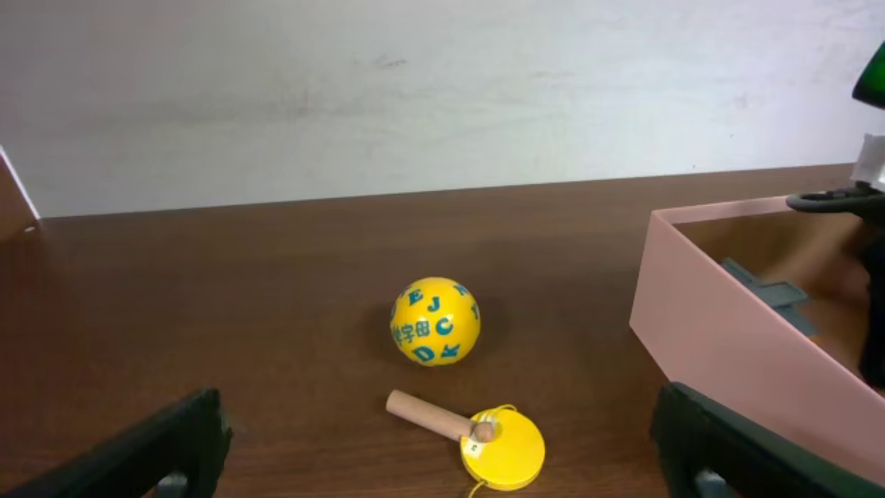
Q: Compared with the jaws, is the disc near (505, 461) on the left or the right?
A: right
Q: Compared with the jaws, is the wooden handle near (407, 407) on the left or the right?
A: left
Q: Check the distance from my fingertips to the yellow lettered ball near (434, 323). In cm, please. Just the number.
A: 22.4
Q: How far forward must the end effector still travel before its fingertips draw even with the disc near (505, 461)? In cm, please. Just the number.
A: 10.6
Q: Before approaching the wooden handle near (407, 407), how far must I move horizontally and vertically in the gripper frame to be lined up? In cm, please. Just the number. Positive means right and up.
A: (-2.3, -14.4)
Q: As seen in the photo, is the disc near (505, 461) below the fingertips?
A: Yep.
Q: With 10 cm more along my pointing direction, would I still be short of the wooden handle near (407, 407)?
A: Yep.
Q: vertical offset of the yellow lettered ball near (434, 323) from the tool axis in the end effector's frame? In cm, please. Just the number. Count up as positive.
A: -11.4
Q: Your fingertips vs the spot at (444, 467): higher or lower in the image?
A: Higher.
